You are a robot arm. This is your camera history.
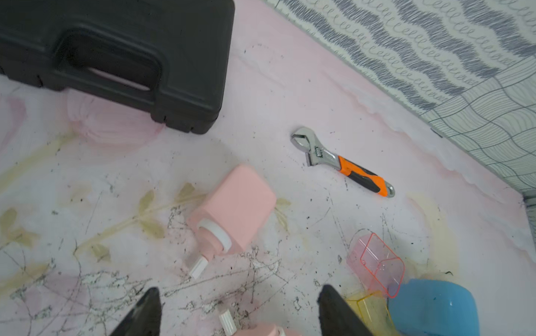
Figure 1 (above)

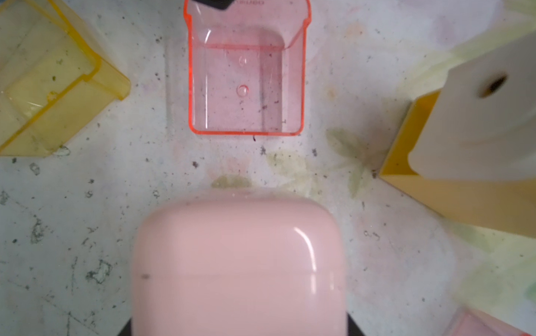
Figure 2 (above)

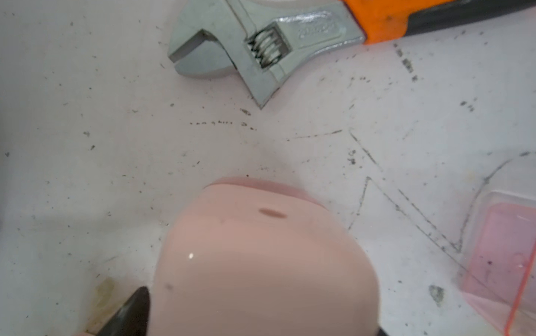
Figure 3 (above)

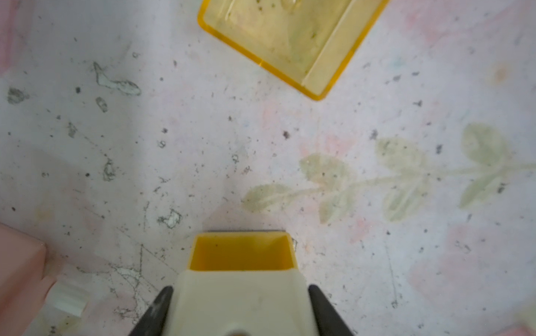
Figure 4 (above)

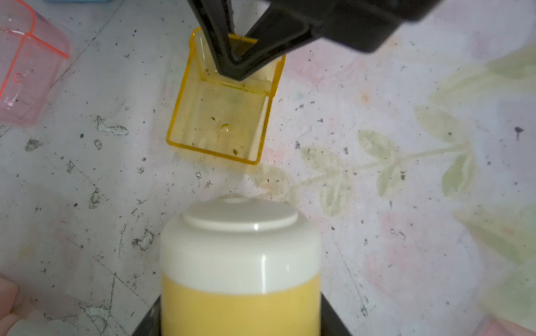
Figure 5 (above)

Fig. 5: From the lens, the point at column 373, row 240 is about 6 inches away.
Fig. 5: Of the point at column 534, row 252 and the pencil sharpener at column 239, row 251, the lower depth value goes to the pencil sharpener at column 239, row 251.
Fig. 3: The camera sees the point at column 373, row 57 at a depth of 5 inches.
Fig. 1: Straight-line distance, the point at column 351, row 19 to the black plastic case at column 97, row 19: 18 inches.
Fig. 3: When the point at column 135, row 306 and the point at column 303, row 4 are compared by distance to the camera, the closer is the point at column 135, row 306.
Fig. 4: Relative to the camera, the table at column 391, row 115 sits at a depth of 4 inches.
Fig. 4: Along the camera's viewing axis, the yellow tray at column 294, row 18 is 4 inches out.
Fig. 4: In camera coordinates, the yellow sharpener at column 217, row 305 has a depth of 3 inches.
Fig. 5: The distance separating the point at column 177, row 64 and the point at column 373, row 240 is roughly 6 inches.
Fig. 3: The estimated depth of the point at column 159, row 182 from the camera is 5 inches.
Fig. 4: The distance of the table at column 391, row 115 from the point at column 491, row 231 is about 3 inches.
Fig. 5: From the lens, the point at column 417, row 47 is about 6 inches away.
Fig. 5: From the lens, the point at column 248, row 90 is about 6 inches away.
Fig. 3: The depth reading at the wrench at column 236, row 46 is 4 inches.
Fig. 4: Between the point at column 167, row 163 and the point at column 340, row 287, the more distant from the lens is the point at column 340, row 287.
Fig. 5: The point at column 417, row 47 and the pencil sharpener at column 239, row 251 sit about 7 inches from each other.
